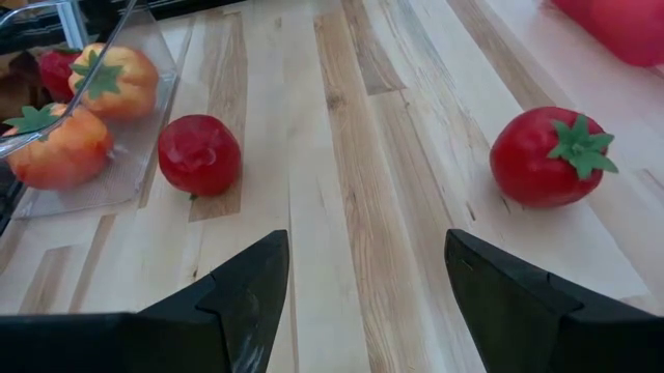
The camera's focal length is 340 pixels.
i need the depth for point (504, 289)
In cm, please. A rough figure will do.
7cm

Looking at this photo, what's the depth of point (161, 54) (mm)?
412mm

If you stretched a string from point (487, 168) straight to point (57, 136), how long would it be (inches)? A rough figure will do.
14in

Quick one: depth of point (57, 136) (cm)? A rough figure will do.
29cm

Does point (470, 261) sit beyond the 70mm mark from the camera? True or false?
true

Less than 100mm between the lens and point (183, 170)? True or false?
false

